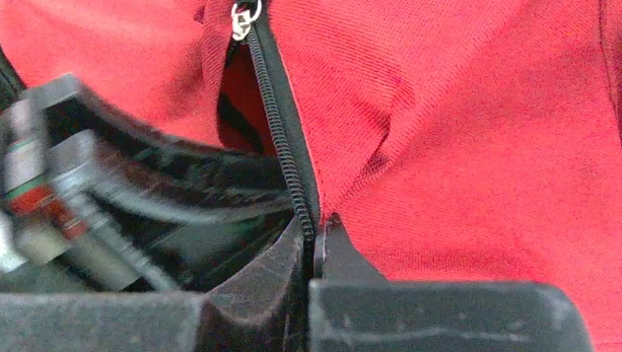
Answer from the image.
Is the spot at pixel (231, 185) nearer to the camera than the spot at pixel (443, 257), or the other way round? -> The spot at pixel (231, 185).
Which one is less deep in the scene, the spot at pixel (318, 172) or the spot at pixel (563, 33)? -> The spot at pixel (318, 172).
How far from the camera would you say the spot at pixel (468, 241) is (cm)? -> 19.5 cm.
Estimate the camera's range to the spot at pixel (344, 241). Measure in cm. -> 11.0 cm.
